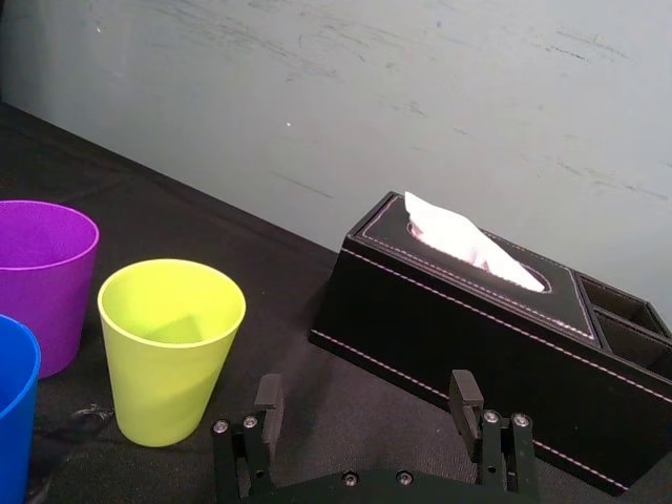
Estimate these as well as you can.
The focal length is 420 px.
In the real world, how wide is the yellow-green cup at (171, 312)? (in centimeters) 5.5 centimeters
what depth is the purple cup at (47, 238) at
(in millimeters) 232 millimeters
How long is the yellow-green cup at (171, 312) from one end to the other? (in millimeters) 92 millimeters
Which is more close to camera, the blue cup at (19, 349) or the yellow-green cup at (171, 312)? the blue cup
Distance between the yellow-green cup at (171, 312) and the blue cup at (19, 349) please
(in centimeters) 7.8 centimeters
